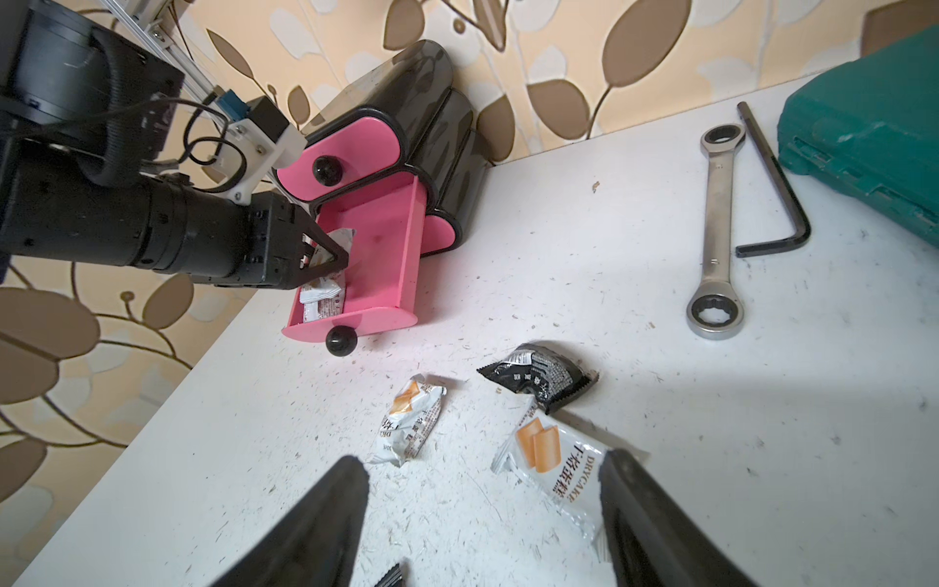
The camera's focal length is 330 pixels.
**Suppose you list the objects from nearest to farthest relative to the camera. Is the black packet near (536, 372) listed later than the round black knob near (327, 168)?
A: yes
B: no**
B

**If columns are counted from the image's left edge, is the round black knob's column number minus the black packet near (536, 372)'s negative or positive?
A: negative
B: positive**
A

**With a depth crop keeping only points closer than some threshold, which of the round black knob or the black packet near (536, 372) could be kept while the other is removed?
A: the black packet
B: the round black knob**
A

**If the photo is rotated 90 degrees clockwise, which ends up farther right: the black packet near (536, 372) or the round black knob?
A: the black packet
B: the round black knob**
B

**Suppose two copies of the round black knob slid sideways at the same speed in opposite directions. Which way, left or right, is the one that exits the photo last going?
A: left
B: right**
B

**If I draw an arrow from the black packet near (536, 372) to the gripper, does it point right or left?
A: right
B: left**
B

